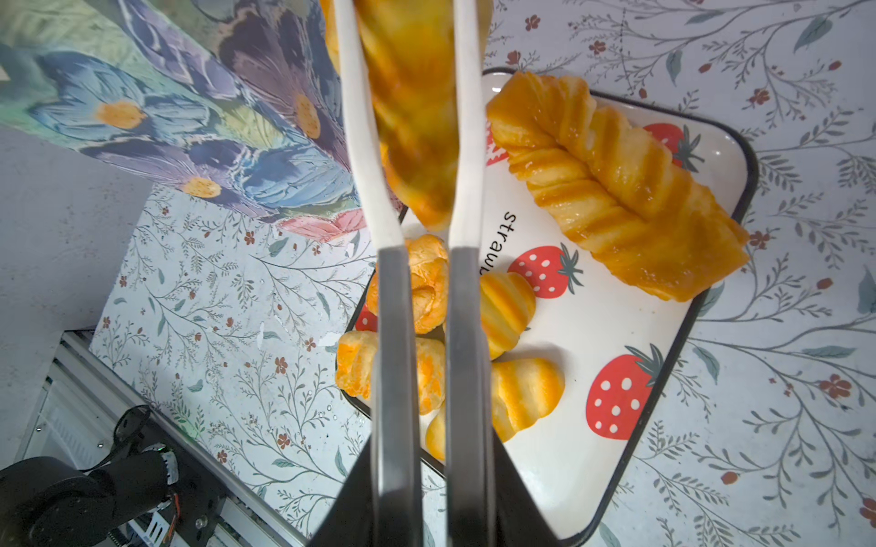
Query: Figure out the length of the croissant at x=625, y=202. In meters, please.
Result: Looks like 0.223 m.
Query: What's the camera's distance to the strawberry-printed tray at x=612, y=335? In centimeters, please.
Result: The depth is 26.0 cm.
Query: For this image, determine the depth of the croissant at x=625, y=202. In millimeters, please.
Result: 244 mm or so.
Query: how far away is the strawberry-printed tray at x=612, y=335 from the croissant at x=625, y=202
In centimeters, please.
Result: 10.4 cm or so.
